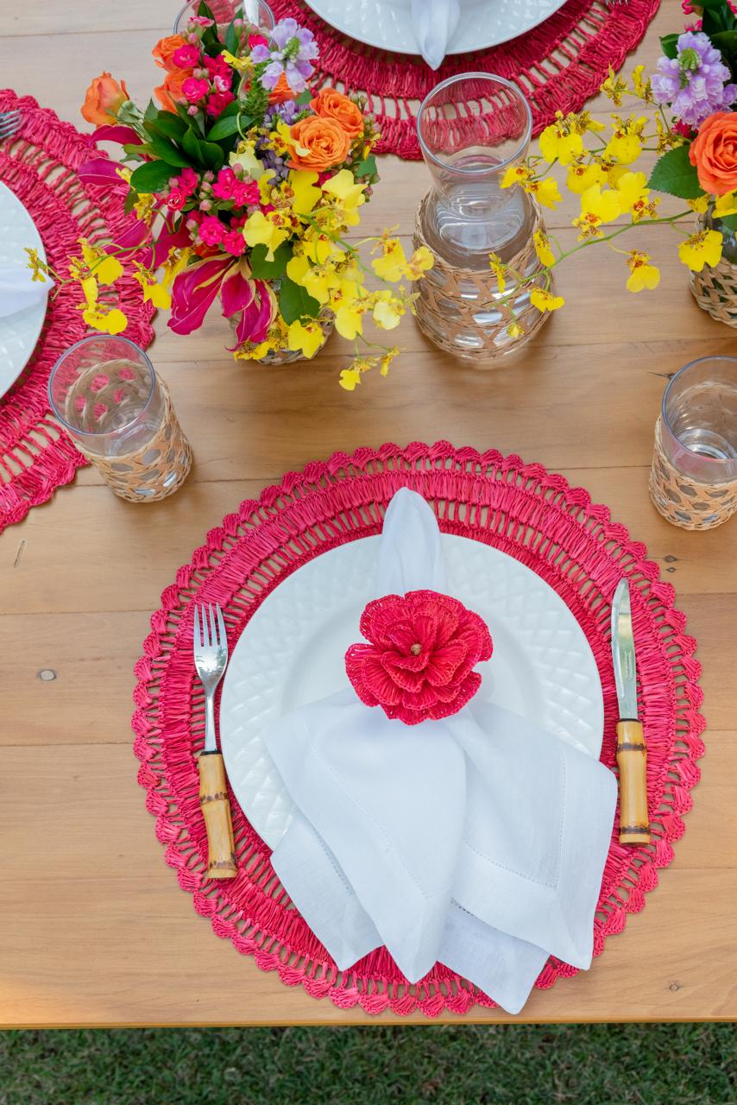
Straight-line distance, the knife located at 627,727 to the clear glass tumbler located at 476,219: 374 mm.
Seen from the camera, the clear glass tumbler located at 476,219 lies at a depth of 1083 mm.
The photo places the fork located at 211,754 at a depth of 1057 mm.
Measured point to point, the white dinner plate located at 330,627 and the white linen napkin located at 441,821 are 171 mm apart.
